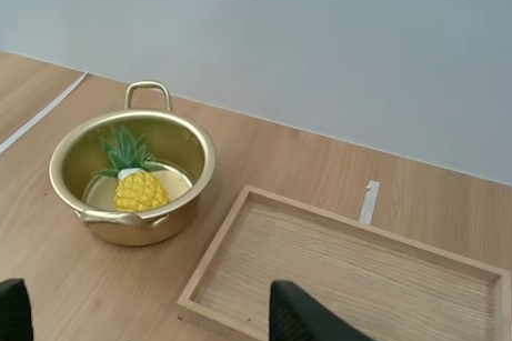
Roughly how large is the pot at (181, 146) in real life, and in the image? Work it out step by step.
Physical size ≈ 15.9 cm
Opposite edges: (92, 118), (185, 224)
Size in the image = √((185 − 92)² + (224 − 118)²) = 141 px
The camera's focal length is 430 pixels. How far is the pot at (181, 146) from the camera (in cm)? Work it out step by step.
Depth = focal length × physical size / size in the image = 430 × 15.9 / 141 = 48.5 cm
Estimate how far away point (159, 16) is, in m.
0.558
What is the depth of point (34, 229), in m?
0.466
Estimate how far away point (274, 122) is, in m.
0.588
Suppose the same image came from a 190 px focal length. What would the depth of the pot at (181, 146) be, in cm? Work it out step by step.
Depth = focal length × physical size / size in the image = 190 × 15.9 / 141 = 21.4 cm
